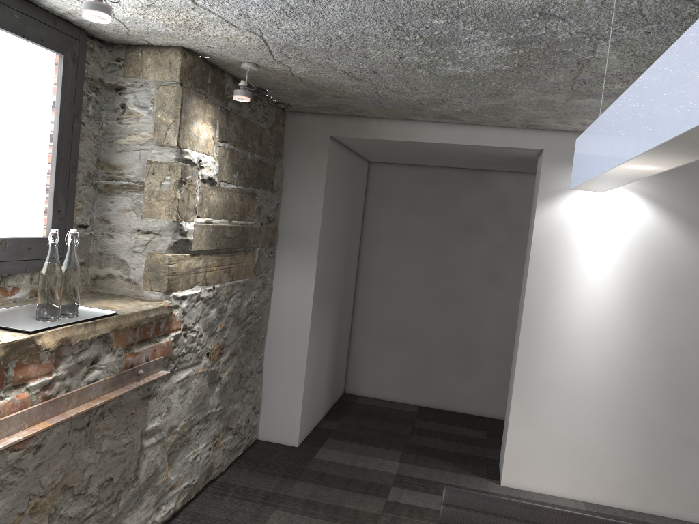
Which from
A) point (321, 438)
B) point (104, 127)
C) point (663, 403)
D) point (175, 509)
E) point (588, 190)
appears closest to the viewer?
point (588, 190)

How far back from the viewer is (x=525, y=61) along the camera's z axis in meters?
2.21

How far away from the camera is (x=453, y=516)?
5.09 feet

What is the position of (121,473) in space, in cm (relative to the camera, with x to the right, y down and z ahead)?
(-89, 83, 237)

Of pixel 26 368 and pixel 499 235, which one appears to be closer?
pixel 26 368

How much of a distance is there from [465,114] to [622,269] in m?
1.27

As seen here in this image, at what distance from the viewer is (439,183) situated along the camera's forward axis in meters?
5.02

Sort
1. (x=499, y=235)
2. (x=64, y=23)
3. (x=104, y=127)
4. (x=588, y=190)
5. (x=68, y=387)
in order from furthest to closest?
(x=499, y=235) → (x=104, y=127) → (x=64, y=23) → (x=68, y=387) → (x=588, y=190)

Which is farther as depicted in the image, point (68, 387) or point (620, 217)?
point (620, 217)

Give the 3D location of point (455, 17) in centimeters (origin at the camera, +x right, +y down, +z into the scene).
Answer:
(32, -74, 184)

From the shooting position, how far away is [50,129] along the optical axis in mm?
2340

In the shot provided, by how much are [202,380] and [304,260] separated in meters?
1.14

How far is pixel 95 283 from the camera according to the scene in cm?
266

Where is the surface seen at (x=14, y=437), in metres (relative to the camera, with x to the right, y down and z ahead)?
(-0.95, 0.50, 1.72)

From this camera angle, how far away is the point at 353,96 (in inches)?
125

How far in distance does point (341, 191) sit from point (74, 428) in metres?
2.62

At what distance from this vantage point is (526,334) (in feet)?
11.8

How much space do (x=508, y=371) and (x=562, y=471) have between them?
141 cm

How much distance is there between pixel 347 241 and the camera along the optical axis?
4685 millimetres

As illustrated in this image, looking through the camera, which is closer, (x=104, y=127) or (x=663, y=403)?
(x=104, y=127)

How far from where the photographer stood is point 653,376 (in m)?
3.47

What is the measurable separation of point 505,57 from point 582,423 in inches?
91.4

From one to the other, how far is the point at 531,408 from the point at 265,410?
1.68 metres
